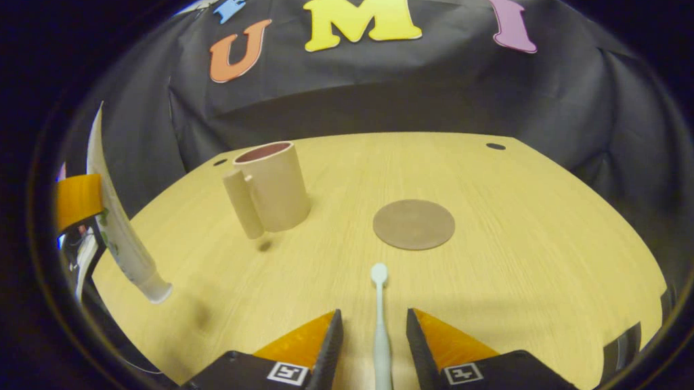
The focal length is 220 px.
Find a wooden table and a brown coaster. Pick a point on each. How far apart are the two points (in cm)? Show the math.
Wooden table: pixel (537, 239), depth ≈ 19.6 cm
Brown coaster: pixel (413, 224), depth ≈ 23.8 cm
Offset across the image ≈ 14.4 cm
Depth offset = 23.8 − 19.6 = 4.2 cm
Total distance = √(offset across the image² + depth offset²) = √(14.4² + 4.2²) = 15.0 cm
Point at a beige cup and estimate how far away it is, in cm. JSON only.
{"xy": [271, 185], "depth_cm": 21.1}
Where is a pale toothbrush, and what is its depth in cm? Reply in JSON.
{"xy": [381, 347], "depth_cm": 12.4}
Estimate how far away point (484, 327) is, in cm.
12.9
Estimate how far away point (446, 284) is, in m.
0.169
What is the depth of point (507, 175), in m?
0.336
